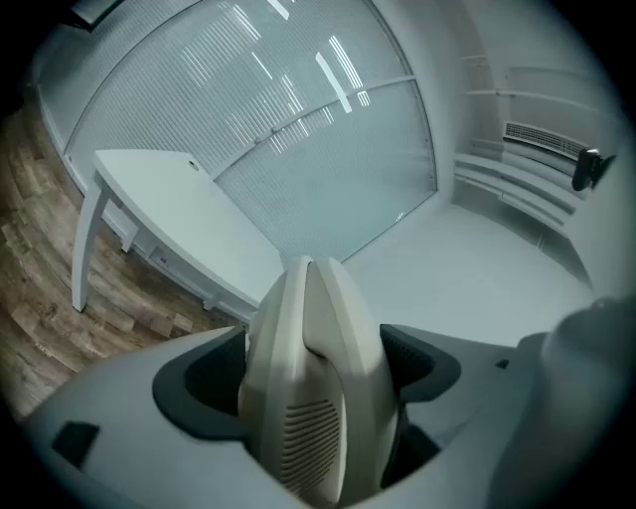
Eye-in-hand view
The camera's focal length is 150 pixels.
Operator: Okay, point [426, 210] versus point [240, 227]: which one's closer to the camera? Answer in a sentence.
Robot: It's point [240, 227].
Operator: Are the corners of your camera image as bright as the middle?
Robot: No, the corners are dark, with the picture fading to black around the edges.
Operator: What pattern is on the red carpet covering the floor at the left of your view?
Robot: The floor at the left isn't red carpet; it's brown with a wood-plank look.
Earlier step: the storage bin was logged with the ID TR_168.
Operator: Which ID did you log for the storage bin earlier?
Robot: The storage bin was logged with the ID TR_168.
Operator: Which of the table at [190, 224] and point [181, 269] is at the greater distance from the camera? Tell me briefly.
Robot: Point [181, 269], I'd say.
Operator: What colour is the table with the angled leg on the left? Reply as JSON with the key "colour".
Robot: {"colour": "white"}
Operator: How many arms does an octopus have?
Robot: An octopus has eight arms.
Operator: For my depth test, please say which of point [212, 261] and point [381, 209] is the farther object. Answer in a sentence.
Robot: Point [381, 209] is farther.
